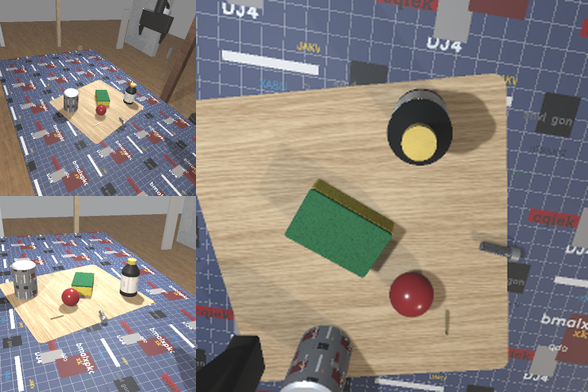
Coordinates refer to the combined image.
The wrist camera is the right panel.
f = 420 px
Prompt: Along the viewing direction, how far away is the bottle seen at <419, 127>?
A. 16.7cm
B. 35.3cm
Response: B. 35.3cm

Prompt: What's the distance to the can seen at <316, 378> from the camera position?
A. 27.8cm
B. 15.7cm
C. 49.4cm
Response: C. 49.4cm

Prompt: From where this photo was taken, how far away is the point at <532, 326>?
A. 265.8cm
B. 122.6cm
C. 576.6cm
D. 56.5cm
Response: D. 56.5cm

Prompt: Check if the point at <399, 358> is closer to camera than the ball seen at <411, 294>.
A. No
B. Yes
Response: A. No

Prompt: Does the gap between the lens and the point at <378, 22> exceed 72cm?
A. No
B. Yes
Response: A. No

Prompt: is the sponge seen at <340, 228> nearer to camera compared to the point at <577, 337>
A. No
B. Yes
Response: B. Yes

